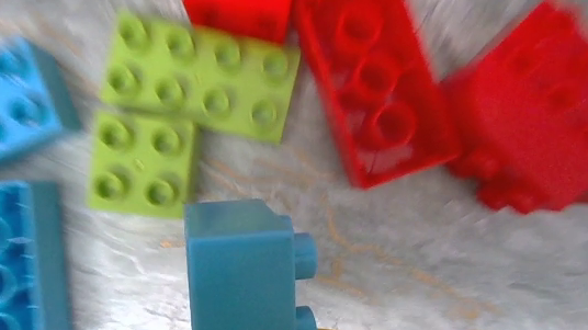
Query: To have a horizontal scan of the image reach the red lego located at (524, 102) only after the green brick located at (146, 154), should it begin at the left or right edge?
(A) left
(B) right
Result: A
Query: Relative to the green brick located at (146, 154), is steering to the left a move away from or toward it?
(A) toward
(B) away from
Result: A
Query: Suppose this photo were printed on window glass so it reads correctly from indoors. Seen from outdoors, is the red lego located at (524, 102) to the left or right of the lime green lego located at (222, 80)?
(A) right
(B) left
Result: B
